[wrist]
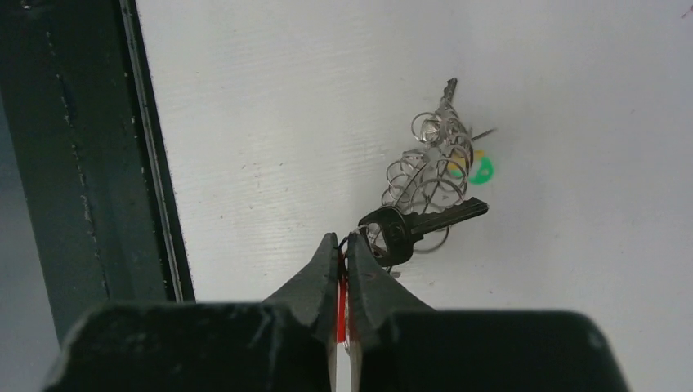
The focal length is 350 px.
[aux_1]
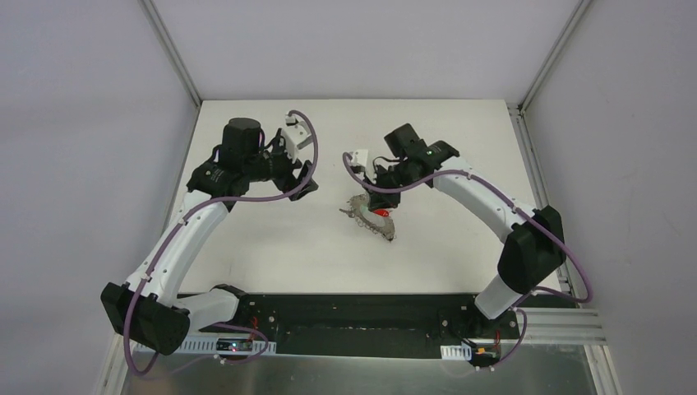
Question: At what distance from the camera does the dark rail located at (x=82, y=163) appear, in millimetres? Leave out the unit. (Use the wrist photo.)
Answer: 324

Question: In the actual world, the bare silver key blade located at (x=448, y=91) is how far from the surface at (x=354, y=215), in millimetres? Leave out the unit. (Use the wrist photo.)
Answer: 121

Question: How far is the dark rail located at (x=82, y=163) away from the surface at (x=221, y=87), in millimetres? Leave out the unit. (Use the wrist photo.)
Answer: 156

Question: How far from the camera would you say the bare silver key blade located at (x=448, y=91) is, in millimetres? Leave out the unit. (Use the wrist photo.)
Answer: 267

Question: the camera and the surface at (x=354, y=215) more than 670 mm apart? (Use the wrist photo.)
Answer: No

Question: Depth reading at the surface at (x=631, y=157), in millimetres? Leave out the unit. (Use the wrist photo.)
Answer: 255

